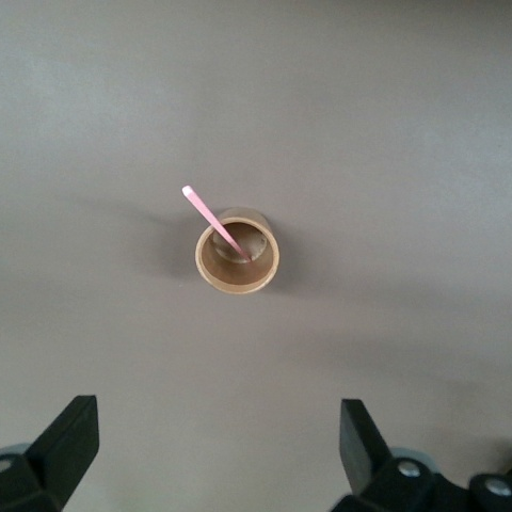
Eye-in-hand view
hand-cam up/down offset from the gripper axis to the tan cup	up: 9 mm
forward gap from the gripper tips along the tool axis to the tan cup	325 mm
